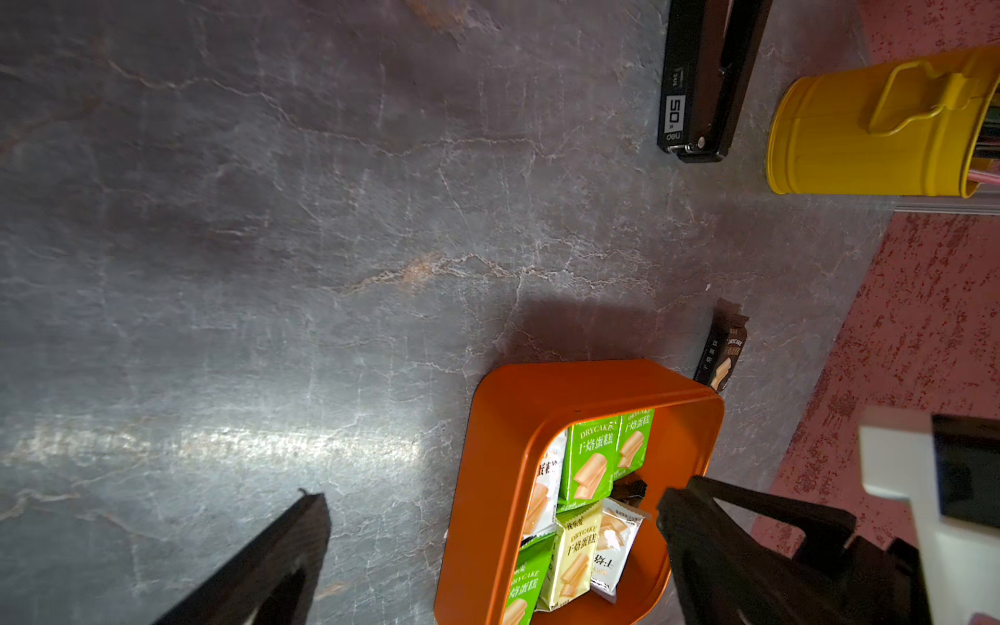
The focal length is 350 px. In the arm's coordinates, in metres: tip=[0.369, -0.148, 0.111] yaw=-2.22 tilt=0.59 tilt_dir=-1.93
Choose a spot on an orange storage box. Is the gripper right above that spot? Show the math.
Orange storage box: pixel (529, 400)
Spot straight below the gripper: (389, 365)
Offset right in the image ~ 0.061 m
Offset up in the image ~ -0.021 m
Image right, in the arm's axes = (cos(yaw), sin(yaw)) = (cos(-2.22), sin(-2.22)) = (-0.605, -0.797)
Image up, in the arm's axes = (-sin(yaw), cos(yaw)) = (0.797, -0.605)
Move = offset right * image right + offset up * image up = 0.061 * (-0.605, -0.797) + (-0.021) * (0.797, -0.605) = (-0.054, -0.036) m
Target = tip + move = (0.369, -0.148) + (-0.054, -0.036) = (0.315, -0.184) m
Length of the move = sqrt((-0.054)**2 + (-0.036)**2) = 0.065 m
Lined up (within 0.02 m)? 0.065 >= 0.02, so no
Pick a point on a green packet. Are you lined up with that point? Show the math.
Green packet: pixel (536, 552)
Spot straight below the gripper: (389, 365)
Offset right in the image ~ 0.076 m
Offset up in the image ~ -0.136 m
Image right, in the arm's axes = (cos(yaw), sin(yaw)) = (cos(-2.22), sin(-2.22)) = (-0.605, -0.797)
Image up, in the arm's axes = (-sin(yaw), cos(yaw)) = (0.797, -0.605)
Move = offset right * image right + offset up * image up = 0.076 * (-0.605, -0.797) + (-0.136) * (0.797, -0.605) = (-0.154, 0.022) m
Target = tip + move = (0.369, -0.148) + (-0.154, 0.022) = (0.215, -0.126) m
Length of the move = sqrt((-0.154)**2 + 0.022**2) = 0.156 m
Lined up (within 0.02 m)? 0.156 >= 0.02, so no
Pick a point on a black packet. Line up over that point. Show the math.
Black packet: pixel (727, 335)
Spot straight below the gripper: (389, 365)
Offset right in the image ~ 0.309 m
Offset up in the image ~ -0.047 m, after correcting for the viewing angle (in raw pixels, the point is above the landing spot)
Image right, in the arm's axes = (cos(yaw), sin(yaw)) = (cos(-2.22), sin(-2.22)) = (-0.605, -0.797)
Image up, in the arm's axes = (-sin(yaw), cos(yaw)) = (0.797, -0.605)
Move = offset right * image right + offset up * image up = 0.309 * (-0.605, -0.797) + (-0.047) * (0.797, -0.605) = (-0.224, -0.218) m
Target = tip + move = (0.369, -0.148) + (-0.224, -0.218) = (0.145, -0.366) m
Length of the move = sqrt((-0.224)**2 + (-0.218)**2) = 0.313 m
Lined up before moving (within 0.02 m)? 0.313 >= 0.02, so no
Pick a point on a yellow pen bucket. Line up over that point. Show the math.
Yellow pen bucket: pixel (873, 131)
Spot straight below the gripper: (389, 365)
Offset right in the image ~ 0.325 m
Offset up in the image ~ 0.112 m
Image right, in the arm's axes = (cos(yaw), sin(yaw)) = (cos(-2.22), sin(-2.22)) = (-0.605, -0.797)
Image up, in the arm's axes = (-sin(yaw), cos(yaw)) = (0.797, -0.605)
Move = offset right * image right + offset up * image up = 0.325 * (-0.605, -0.797) + 0.112 * (0.797, -0.605) = (-0.107, -0.327) m
Target = tip + move = (0.369, -0.148) + (-0.107, -0.327) = (0.262, -0.475) m
Length of the move = sqrt((-0.107)**2 + (-0.327)**2) = 0.344 m
Lined up before moving (within 0.02 m)? 0.344 >= 0.02, so no
